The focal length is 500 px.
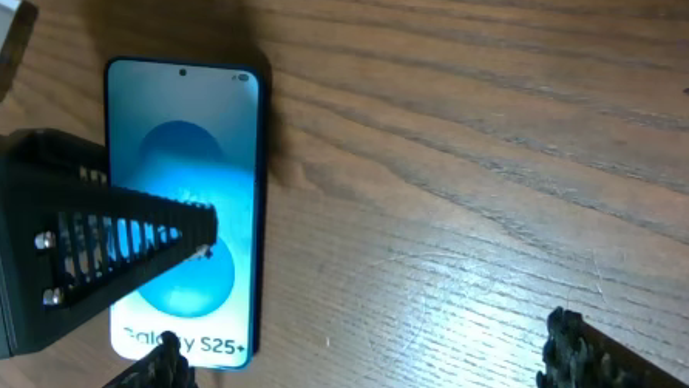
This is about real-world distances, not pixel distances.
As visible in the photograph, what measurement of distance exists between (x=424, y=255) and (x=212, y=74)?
0.125 meters

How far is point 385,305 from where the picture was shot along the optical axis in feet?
0.735

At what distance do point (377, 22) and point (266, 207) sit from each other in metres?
0.104

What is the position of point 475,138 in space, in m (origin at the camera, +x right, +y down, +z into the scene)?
(0.050, -0.021, 0.189)

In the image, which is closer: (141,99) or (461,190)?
(461,190)

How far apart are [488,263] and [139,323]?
0.187m

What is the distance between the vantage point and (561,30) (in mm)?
168

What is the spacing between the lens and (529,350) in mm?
194

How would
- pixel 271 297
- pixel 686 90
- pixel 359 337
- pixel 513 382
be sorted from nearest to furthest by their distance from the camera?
1. pixel 686 90
2. pixel 513 382
3. pixel 359 337
4. pixel 271 297

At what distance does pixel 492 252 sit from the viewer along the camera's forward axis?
19.4cm

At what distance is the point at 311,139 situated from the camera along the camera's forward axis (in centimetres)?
22.8

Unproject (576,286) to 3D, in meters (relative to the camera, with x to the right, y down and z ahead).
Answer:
(0.084, 0.034, 0.180)

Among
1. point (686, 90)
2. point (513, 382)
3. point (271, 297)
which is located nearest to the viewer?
point (686, 90)

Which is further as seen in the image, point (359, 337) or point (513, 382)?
point (359, 337)

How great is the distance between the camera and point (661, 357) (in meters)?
0.169

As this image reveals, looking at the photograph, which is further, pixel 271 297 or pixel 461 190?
pixel 271 297

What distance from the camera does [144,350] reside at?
0.901ft

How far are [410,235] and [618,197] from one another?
3.15 inches

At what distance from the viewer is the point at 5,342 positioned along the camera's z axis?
0.168m

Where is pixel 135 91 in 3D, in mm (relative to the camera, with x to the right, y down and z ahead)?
(-99, -48, 238)

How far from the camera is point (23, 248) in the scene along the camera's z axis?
0.168 meters

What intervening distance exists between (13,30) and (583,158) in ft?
0.672
